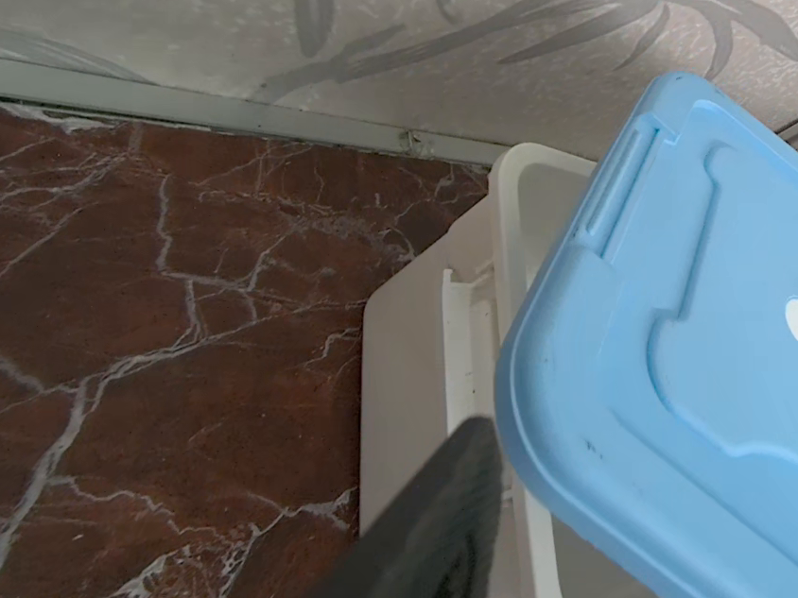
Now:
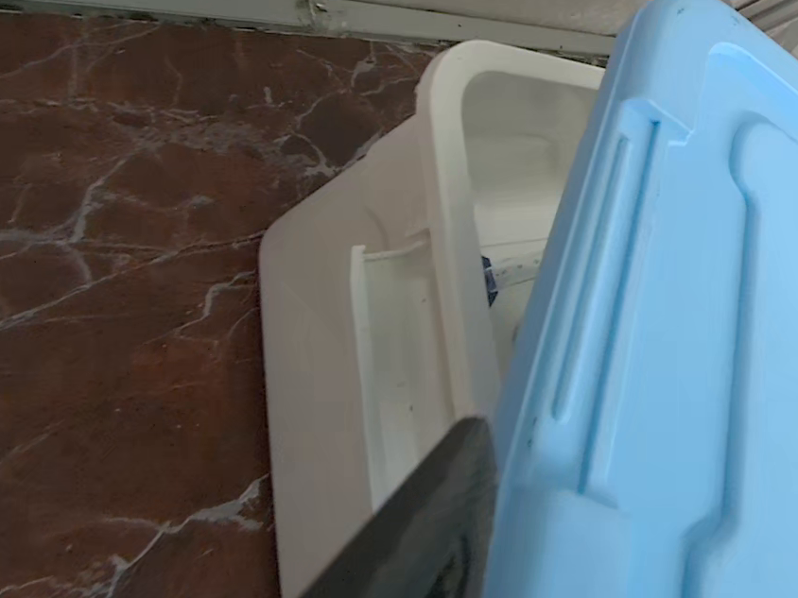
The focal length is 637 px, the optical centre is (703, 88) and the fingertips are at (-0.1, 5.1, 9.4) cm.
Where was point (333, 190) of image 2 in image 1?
[423, 257]
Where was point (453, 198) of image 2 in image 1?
[509, 242]
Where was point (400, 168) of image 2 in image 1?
[473, 229]
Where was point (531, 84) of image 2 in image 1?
[569, 178]
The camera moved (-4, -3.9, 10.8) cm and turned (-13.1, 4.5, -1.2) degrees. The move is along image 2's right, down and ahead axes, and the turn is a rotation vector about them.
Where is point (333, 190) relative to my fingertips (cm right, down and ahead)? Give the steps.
Same point in image 1: (423, 257)
Lens distortion: small, but non-square pixels can throw off triangulation
Depth by eye ≈ 28.8 cm
Right of the camera ≈ -16.8 cm
Down from the camera ≈ 4.3 cm
Offset = (right, down, depth) − fingertips = (-16.8, 4.3, 28.8) − (-0.1, 5.1, 9.4) = (-16.7, -0.8, 19.4) cm
Would closing now pinch that exact spot? no
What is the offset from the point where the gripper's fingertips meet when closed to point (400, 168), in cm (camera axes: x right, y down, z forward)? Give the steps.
Same point in image 1: (473, 229)
Lens distortion: small, but non-square pixels can throw off triangulation
Depth by eye ≈ 25.7 cm
Right of the camera ≈ -12.3 cm
Down from the camera ≈ 3.0 cm
Offset = (right, down, depth) − fingertips = (-12.3, 3.0, 25.7) − (-0.1, 5.1, 9.4) = (-12.2, -2.1, 16.3) cm
Would closing now pinch that exact spot? no
